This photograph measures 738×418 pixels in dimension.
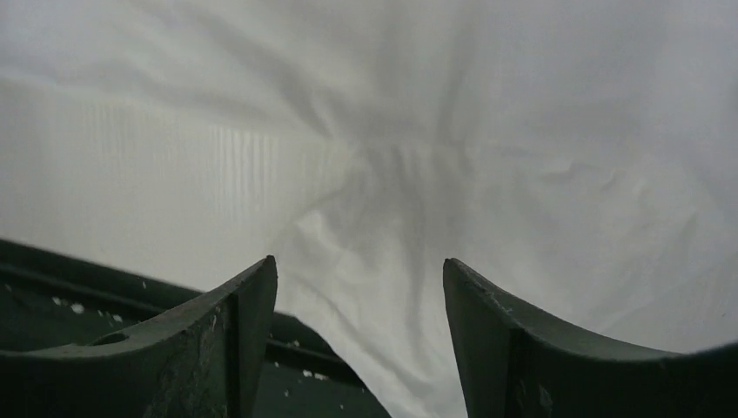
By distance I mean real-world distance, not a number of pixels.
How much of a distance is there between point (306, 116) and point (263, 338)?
116mm

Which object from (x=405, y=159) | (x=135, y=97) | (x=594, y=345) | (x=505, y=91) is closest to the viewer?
(x=594, y=345)

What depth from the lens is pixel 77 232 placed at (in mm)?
258

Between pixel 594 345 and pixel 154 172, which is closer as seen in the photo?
pixel 594 345

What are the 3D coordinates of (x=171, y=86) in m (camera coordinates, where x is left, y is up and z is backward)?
(0.110, 0.070, -0.208)

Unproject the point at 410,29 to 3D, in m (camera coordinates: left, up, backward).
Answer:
(-0.019, 0.085, -0.174)

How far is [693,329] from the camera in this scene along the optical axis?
0.190 metres

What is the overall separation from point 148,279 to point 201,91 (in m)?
0.139

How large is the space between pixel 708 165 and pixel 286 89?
0.201 meters

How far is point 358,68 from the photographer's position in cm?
18.4

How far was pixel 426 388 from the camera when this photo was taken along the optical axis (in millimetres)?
232

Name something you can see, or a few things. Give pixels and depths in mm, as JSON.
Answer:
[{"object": "base rail", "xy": [51, 295], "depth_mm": 282}]

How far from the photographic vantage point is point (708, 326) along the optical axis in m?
0.188

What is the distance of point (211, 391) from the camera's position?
0.084m

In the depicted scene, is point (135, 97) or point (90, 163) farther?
point (90, 163)

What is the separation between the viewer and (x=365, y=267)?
0.219 meters

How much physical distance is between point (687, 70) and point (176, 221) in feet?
0.907

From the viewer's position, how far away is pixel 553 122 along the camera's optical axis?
0.173 m
